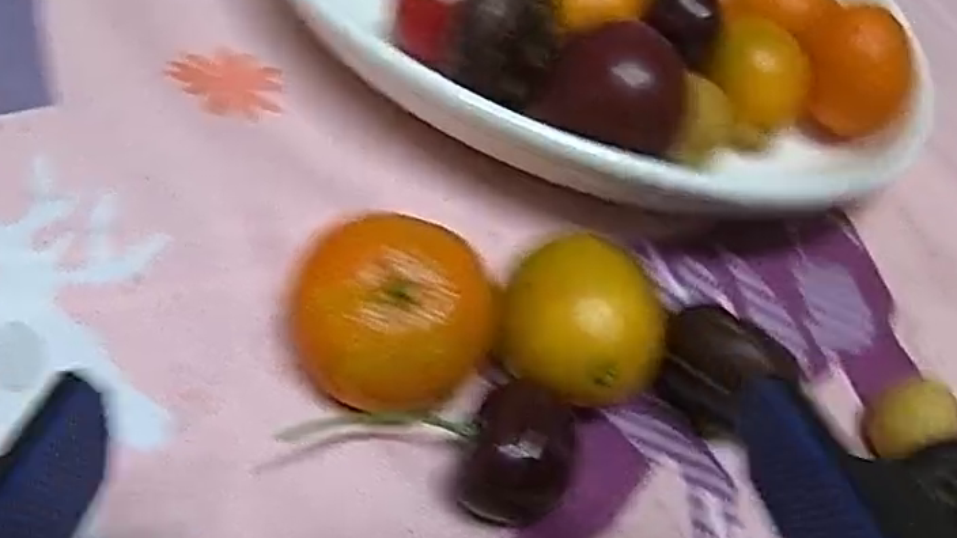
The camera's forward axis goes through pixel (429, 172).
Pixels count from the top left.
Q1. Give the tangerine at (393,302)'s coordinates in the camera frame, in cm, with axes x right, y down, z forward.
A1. -0.6, 2.8, 15.9

